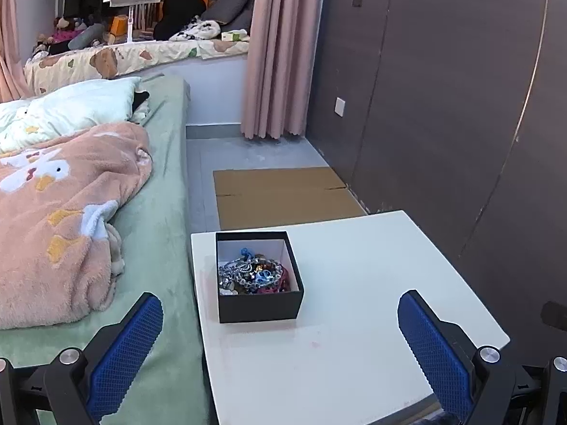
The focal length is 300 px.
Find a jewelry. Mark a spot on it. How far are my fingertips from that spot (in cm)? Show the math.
Where the fingertips would meet: pixel (277, 288), depth ≈ 13.1 cm
Jewelry: pixel (252, 274), depth ≈ 40.5 cm
Ahead = object depth - fingertip depth = 40.5 - 13.1 = 27.4 cm
Right of the fingertips ≈ -3.5 cm
Down from the fingertips ≈ 5.2 cm
Total distance = sqrt(ahead^2 + right^2 + down^2) = sqrt(27.4^2 + (-3.5)^2 + 5.2^2) = 28.1 cm
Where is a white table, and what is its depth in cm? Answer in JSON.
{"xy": [327, 365], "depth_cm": 33.0}
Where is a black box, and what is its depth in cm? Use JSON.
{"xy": [259, 305], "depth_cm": 35.4}
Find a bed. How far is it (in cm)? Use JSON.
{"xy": [38, 336], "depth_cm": 28.1}
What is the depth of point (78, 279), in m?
0.33
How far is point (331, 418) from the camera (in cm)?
27.0
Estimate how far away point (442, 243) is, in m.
0.93
